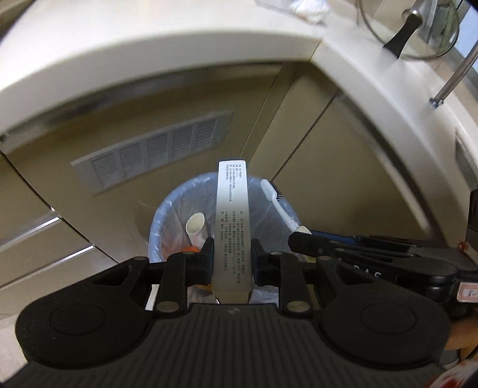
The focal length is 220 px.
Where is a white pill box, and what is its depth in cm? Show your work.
Position in the image: (232, 215)
Edges: (215, 232), (250, 231)
Apparent size = sqrt((250 - 215)^2 + (232 - 231)^2) = 35 px
True size ≈ 2.4 cm
Depth = focal length * true size / apparent size = 220 * 2.4 / 35 = 15.1 cm
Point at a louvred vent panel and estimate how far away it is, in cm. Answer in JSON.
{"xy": [155, 155], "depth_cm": 29.7}
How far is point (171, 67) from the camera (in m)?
0.164
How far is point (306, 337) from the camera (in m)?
0.046
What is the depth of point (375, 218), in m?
0.275
